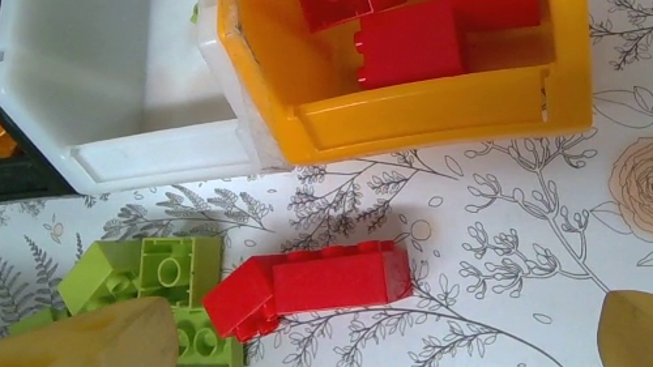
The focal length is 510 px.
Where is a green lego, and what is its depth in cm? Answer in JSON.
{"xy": [103, 280], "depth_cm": 23.6}
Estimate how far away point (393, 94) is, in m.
0.188
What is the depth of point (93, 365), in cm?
6.9
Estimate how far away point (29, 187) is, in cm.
25.9
